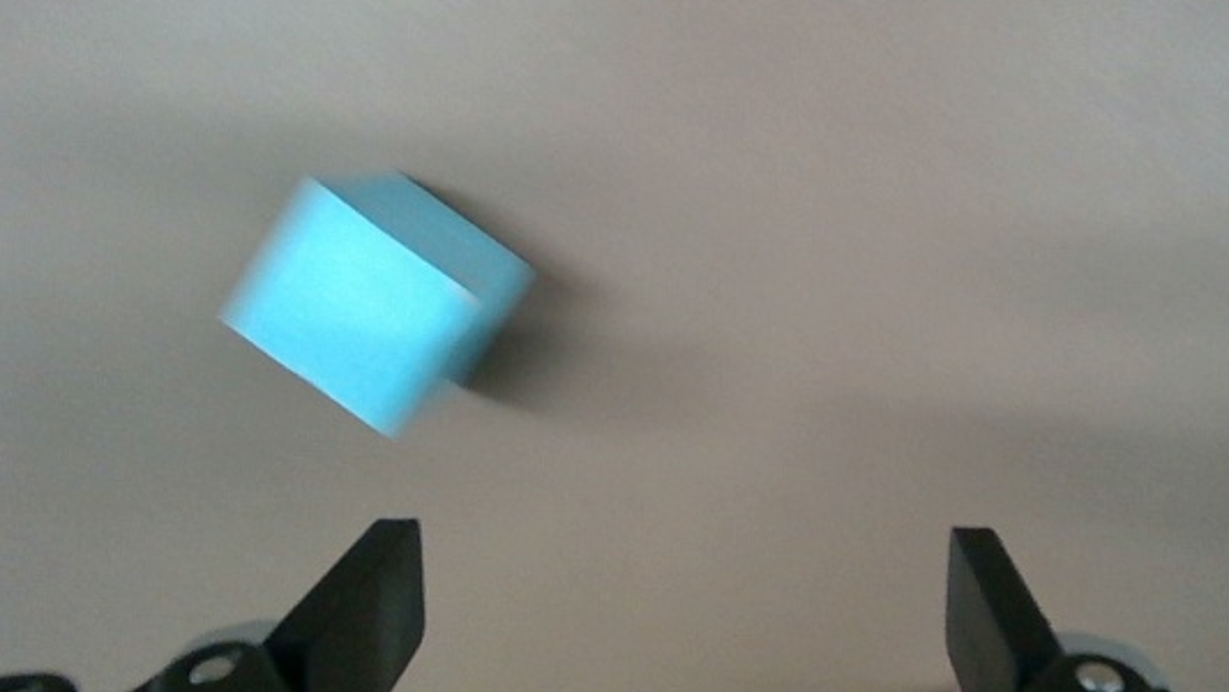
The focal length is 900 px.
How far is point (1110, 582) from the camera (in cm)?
34.2
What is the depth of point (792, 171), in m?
0.329
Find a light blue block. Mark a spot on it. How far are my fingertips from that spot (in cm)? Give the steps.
Where the fingertips would meet: at (686, 571), depth: about 16.4 cm
Light blue block: at (374, 294), depth: about 28.4 cm
Ahead = object depth - fingertip depth = 28.4 - 16.4 = 12.0 cm
Right of the fingertips: about -10.7 cm
Down from the fingertips: about -4.3 cm
Straight-line distance = sqrt(ahead^2 + right^2 + down^2) = sqrt(12.0^2 + (-10.7)^2 + (-4.3)^2) = 16.6 cm
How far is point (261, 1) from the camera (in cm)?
33.4
